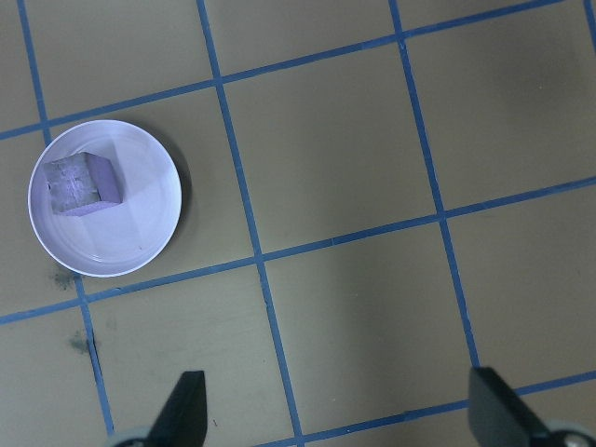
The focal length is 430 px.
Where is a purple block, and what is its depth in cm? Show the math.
Position in the image: (81, 179)
Endpoints: (50, 192), (114, 175)
Size in pixels = √((114 - 50)² + (192 - 175)²) = 66 px
Actual size ≈ 7.7 cm
Distance = focal length × actual size / size in pixels = 430 × 7.7 / 66 = 50.2 cm
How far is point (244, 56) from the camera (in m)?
0.566
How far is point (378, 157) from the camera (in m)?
0.555
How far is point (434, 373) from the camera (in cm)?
54.7
